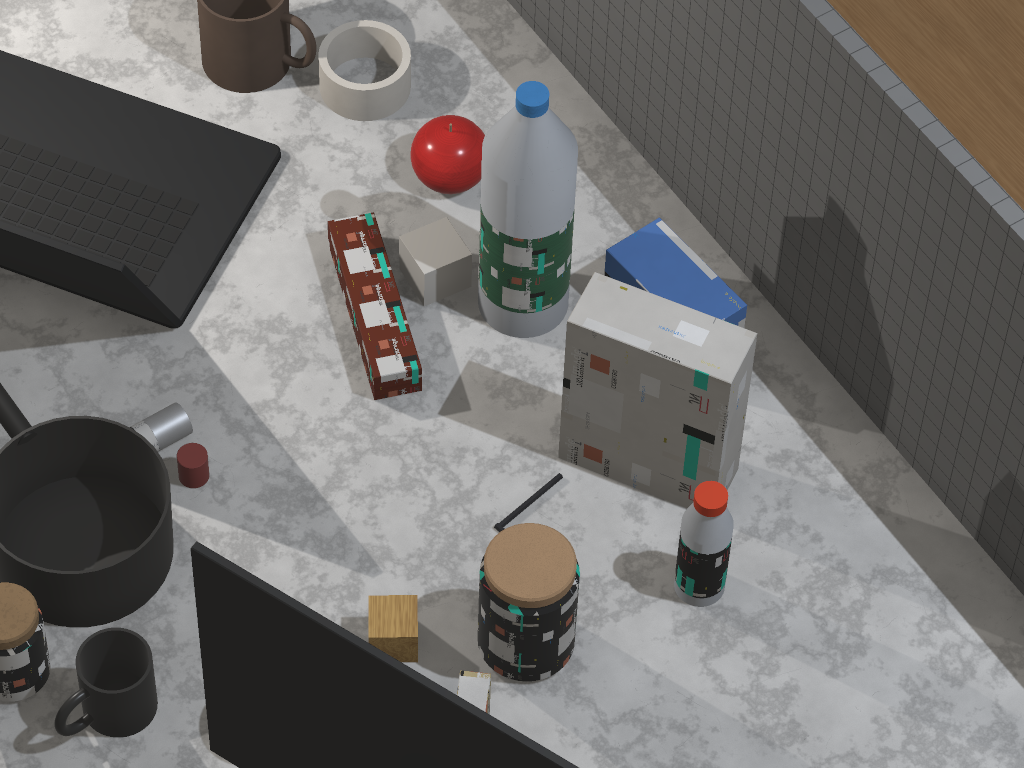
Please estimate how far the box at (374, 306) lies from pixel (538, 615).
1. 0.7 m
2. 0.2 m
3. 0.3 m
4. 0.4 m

4

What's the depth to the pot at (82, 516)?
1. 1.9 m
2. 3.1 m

2

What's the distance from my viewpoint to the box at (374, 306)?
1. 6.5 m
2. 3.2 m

2

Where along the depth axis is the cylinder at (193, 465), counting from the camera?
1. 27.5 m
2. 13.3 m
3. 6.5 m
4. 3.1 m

4

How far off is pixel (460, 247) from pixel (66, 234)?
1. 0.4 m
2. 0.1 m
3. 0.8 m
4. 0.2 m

1

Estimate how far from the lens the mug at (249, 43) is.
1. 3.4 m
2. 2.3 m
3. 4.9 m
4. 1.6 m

1

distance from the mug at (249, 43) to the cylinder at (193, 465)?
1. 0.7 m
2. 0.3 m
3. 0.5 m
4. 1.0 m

3

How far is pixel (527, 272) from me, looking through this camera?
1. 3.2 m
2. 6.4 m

1

